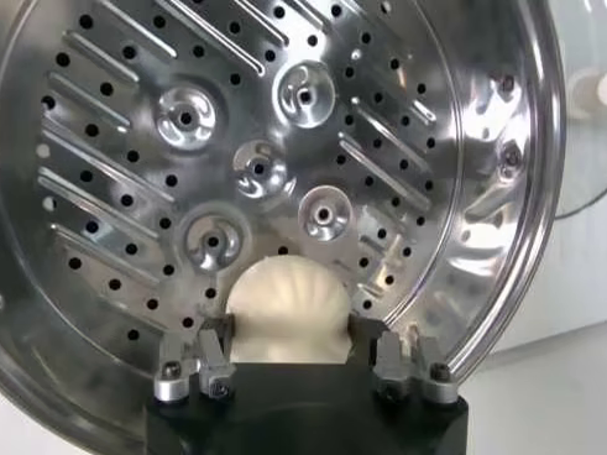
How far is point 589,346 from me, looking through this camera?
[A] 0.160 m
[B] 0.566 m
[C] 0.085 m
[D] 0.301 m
B
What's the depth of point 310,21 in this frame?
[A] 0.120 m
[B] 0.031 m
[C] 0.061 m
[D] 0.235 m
D
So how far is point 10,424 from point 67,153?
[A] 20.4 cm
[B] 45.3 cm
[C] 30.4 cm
C
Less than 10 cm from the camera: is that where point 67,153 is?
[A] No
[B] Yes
A
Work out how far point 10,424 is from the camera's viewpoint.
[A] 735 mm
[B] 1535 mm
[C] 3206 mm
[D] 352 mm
D
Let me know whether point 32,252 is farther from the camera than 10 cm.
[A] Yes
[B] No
A
